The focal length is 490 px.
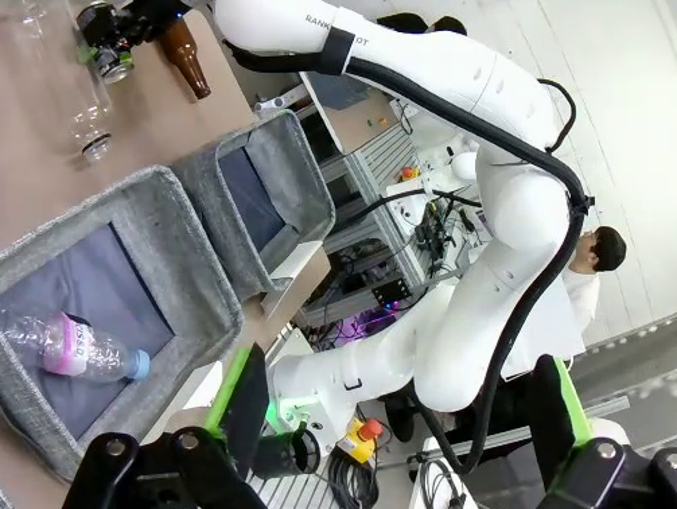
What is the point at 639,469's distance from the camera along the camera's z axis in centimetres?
8.6

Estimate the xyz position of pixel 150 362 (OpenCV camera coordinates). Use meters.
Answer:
(-0.219, 0.125, 0.530)

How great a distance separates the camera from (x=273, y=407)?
0.889m

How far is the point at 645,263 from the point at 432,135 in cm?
190.3

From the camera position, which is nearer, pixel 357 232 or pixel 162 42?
pixel 162 42

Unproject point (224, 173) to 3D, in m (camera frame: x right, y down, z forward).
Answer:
(-0.189, -0.133, 0.782)

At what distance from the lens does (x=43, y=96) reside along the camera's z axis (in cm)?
50.6

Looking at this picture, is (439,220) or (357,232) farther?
(439,220)

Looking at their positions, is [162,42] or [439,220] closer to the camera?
[162,42]

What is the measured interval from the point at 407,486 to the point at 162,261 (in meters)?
0.934

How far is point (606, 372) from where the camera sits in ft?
9.008

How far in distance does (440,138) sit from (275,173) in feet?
6.355

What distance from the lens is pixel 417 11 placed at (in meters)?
3.161

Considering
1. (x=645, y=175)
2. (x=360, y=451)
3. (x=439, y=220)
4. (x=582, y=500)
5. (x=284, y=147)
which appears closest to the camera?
(x=582, y=500)

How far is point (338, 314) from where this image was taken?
2.204m

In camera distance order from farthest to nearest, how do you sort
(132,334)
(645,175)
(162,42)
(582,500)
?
1. (645,175)
2. (162,42)
3. (132,334)
4. (582,500)

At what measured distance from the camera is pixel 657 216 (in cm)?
295.5

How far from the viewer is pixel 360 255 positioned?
2241mm

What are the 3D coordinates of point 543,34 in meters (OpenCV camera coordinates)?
(1.403, -1.528, 2.943)

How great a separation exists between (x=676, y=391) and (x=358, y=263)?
6.528 feet

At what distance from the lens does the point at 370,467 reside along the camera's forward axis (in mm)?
1048

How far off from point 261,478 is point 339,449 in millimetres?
248

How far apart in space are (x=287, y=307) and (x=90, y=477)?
2.441 feet
